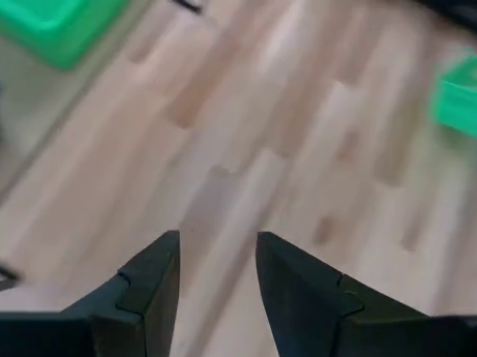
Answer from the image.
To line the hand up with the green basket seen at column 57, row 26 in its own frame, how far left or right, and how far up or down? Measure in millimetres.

left: 82 millimetres, up: 76 millimetres

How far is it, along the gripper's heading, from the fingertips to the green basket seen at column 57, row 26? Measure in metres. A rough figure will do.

about 0.09 metres

